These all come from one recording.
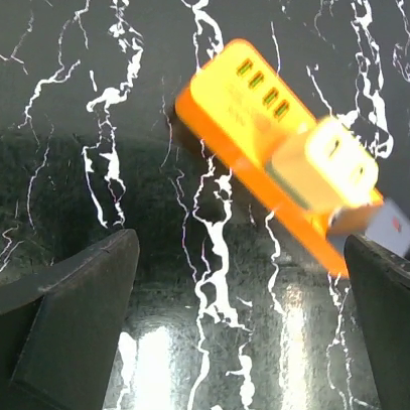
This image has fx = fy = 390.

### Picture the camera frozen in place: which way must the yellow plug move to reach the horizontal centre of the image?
Left

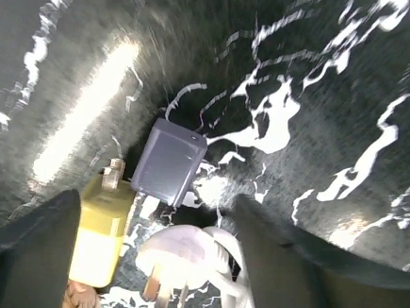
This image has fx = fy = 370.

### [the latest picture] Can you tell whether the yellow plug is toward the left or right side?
Left

